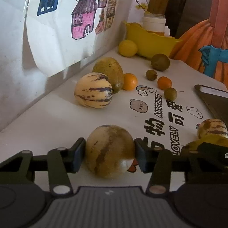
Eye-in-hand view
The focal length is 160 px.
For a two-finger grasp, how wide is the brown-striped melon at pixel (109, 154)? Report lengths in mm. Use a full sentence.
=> From the image, the width of the brown-striped melon at pixel (109, 154) is estimated at 41 millimetres.
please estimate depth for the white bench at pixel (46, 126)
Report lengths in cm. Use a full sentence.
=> In this image, the depth of the white bench at pixel (46, 126) is roughly 17.9 centimetres.
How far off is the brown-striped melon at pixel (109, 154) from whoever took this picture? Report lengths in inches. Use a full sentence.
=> Measured from the camera, the brown-striped melon at pixel (109, 154) is 5.0 inches away.
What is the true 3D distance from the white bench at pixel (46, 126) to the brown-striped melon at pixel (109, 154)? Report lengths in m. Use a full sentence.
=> A string stretched from the white bench at pixel (46, 126) to the brown-striped melon at pixel (109, 154) would measure 0.091 metres.
